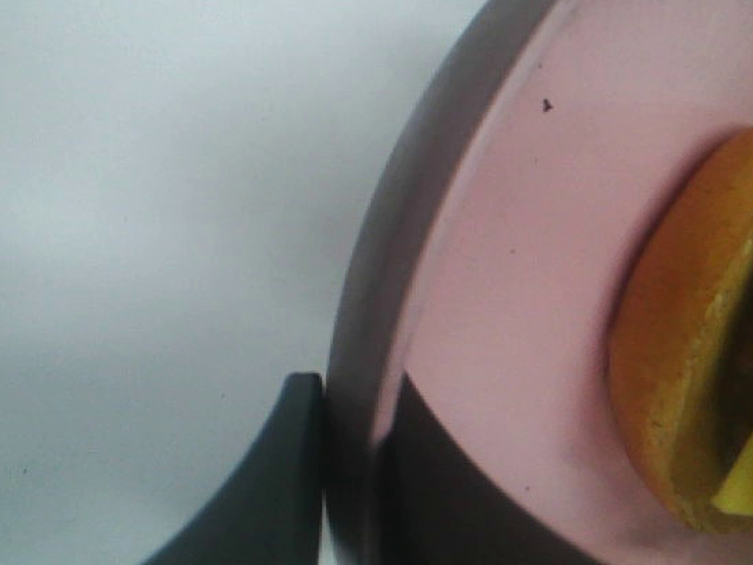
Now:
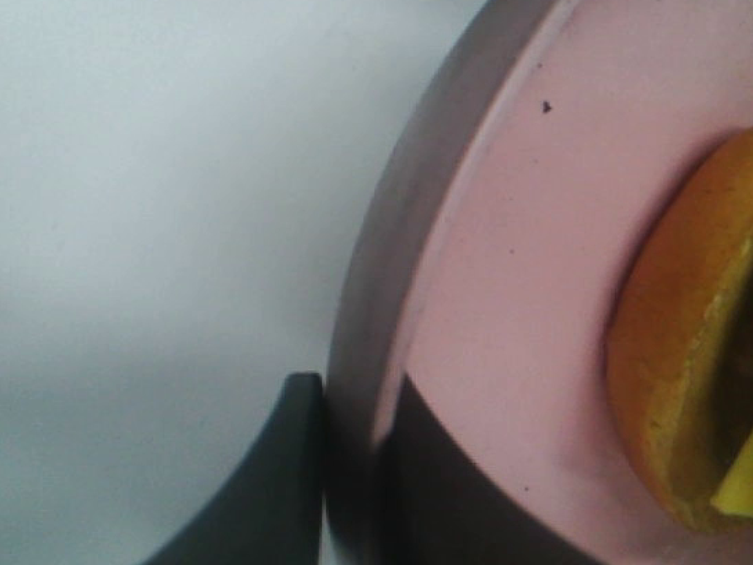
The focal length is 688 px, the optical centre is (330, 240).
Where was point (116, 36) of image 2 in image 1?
out of view
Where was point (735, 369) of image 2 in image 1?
moved
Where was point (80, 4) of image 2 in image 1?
out of view
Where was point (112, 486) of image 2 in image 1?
[295, 331]
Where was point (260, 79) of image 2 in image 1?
out of view
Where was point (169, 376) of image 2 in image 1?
[343, 240]
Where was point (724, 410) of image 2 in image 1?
moved
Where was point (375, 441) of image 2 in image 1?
on the gripper
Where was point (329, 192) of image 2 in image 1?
hidden
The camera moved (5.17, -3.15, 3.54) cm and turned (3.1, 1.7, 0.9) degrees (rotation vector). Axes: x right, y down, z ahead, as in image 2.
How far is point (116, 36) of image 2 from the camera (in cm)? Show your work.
In image 1: out of view, so can't triangulate
Depth by eye ~ 20.4 cm
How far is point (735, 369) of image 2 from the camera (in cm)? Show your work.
In image 1: it moved, so can't triangulate
Depth by eye ~ 13.8 cm
